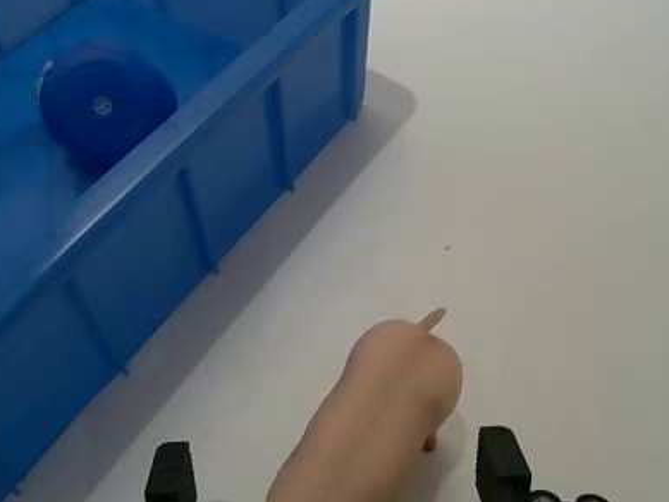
What's the camera depth reading for the pale pink pig-shaped toy at [360, 456]?
A. 220 millimetres B. 317 millimetres C. 152 millimetres D. 456 millimetres
Answer: C
From this vantage point, how far off is the point at [38, 267]?
A. 157 millimetres B. 308 millimetres C. 80 millimetres D. 604 millimetres
Answer: A
quick check: the point at [489, 375] or the point at [602, 112] closer to cam?
A. the point at [489, 375] B. the point at [602, 112]
Answer: A
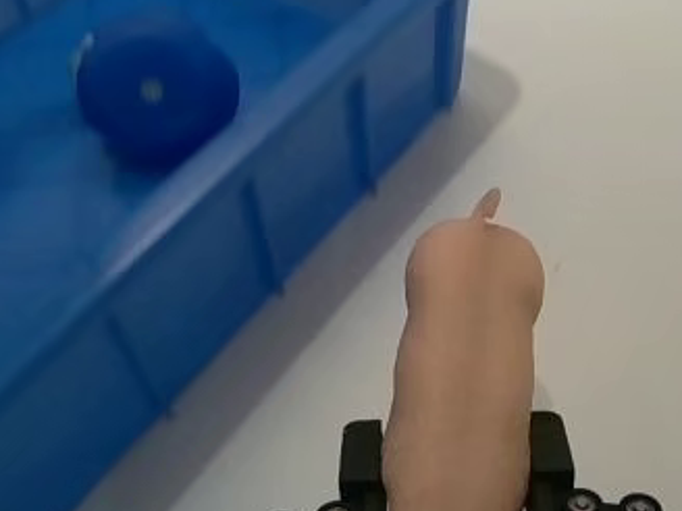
What's the camera depth reading for the pink toy at [473, 333]?
A. 336 millimetres B. 704 millimetres C. 1476 millimetres D. 160 millimetres
Answer: D
From this vantage point, how far off is the point at [100, 194]?
A. 538 millimetres B. 274 millimetres
Answer: B
quick check: the point at [202, 156] or the blue doll at [159, 92] closer to cam?
A. the point at [202, 156] B. the blue doll at [159, 92]
Answer: A
